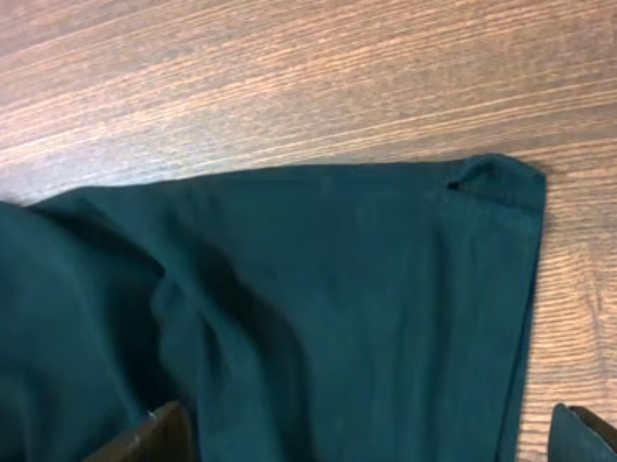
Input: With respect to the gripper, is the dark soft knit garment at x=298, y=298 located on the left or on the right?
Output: Left
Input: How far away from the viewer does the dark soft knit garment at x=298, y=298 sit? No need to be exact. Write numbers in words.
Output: Twenty-six centimetres
